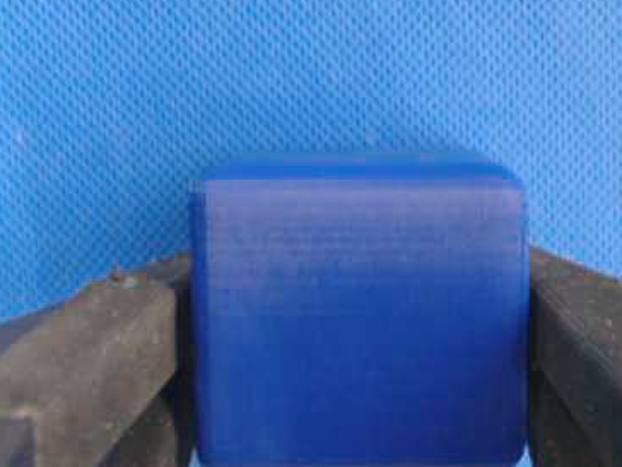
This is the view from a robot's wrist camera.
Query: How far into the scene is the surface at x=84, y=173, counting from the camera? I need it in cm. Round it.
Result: 17 centimetres
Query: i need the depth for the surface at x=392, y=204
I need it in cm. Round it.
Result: 13 centimetres
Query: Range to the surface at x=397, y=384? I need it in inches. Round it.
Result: 5 inches
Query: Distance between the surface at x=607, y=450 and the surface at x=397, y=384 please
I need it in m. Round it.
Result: 0.03 metres
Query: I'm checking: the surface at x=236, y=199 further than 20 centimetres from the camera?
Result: no
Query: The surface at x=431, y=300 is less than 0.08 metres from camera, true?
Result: no
